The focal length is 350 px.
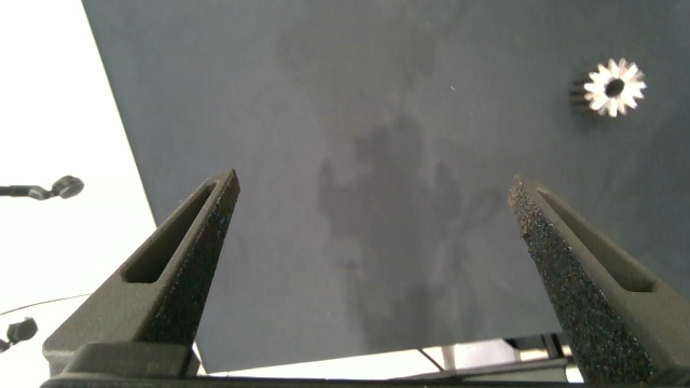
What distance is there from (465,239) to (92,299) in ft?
1.032

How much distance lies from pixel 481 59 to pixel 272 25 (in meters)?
0.189

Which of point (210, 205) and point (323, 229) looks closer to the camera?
point (210, 205)

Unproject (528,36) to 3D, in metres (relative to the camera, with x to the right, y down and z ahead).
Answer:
(0.155, -0.133, 0.293)

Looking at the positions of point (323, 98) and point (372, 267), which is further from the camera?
point (372, 267)

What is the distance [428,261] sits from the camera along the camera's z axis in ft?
1.132

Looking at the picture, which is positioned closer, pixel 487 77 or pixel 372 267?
pixel 487 77

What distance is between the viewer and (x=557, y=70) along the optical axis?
0.296m

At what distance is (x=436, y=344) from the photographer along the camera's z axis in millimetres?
361

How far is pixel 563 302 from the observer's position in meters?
0.093

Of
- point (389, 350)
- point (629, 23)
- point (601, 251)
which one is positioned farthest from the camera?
point (389, 350)

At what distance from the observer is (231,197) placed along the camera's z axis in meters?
0.117

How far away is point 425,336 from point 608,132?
0.256 meters

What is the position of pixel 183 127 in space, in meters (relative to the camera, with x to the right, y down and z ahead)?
(-0.160, -0.065, 0.345)

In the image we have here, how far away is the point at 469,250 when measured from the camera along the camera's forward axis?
338 millimetres

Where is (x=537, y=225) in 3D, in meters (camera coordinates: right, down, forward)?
(0.058, 0.010, 0.105)

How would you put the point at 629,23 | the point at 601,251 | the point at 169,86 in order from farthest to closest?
1. the point at 169,86
2. the point at 629,23
3. the point at 601,251

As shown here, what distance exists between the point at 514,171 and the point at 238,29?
285mm

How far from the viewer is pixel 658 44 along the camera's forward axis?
0.282 metres

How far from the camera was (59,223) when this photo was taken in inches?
44.39

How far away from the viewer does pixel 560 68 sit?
0.295 m

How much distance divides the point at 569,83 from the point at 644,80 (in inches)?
2.27

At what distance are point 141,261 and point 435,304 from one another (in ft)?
1.047
